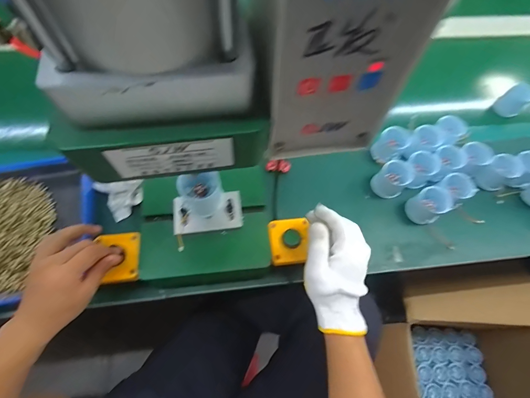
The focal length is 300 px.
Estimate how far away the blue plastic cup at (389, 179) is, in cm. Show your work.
Edge pixels: (408, 162), (376, 195)
Real span ≈ 8.5 cm
Span in the image = √((408 - 376)² + (195 - 162)²) = 46 px
Distance = focal length × real span / span in the image = 300 × 8.5 / 46 = 55.4 cm
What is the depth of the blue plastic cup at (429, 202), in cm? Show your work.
Edge pixels: (408, 218), (449, 190)
Real span ≈ 8.9 cm
Span in the image = √((449 - 408)² + (218 - 190)²) = 50 px
Distance = focal length × real span / span in the image = 300 × 8.9 / 50 = 53.4 cm
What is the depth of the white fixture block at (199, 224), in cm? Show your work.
Edge pixels: (173, 216), (241, 209)
Real span ≈ 10.5 cm
Span in the image = √((241 - 173)² + (216 - 209)²) = 68 px
Distance = focal length × real span / span in the image = 300 × 10.5 / 68 = 46.3 cm
